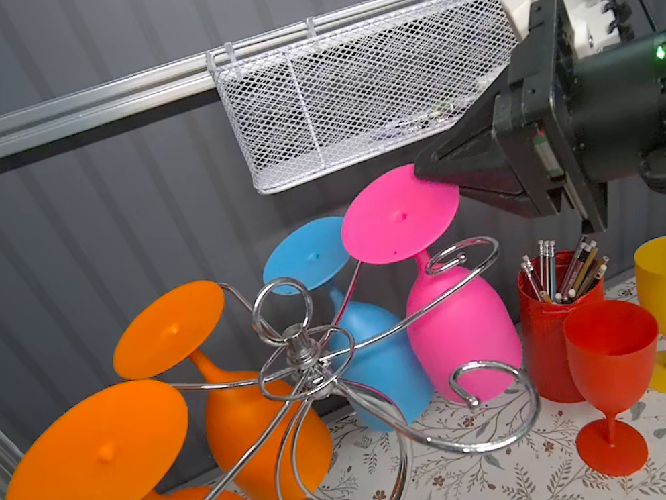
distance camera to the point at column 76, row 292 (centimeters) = 57.9
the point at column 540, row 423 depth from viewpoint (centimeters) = 52.3
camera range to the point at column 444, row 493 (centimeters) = 49.5
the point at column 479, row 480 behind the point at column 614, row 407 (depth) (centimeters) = 9.1
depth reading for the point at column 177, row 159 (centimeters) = 55.1
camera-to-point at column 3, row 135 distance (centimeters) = 49.7
